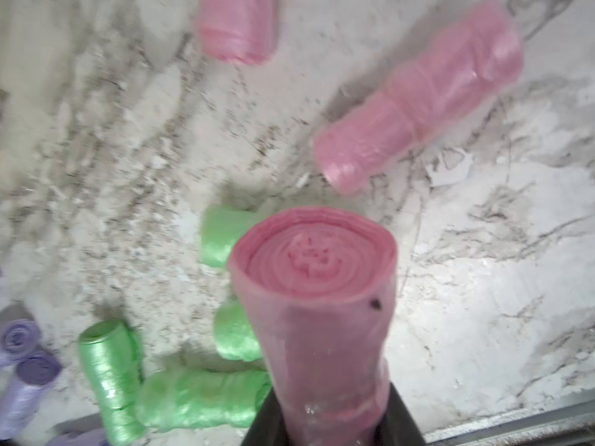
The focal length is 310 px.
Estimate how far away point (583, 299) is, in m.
0.180
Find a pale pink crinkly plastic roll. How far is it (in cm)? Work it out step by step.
Pixel: (236, 14)
Edge pixels: (200, 6), (276, 6)
Apparent span = 276 − 200 = 76 px
Physical span ≈ 4.0 cm
Depth = focal length × physical span / apparent span = 310 × 4.0 / 76 = 16.3 cm
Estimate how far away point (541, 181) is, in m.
0.171
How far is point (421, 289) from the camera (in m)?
0.203
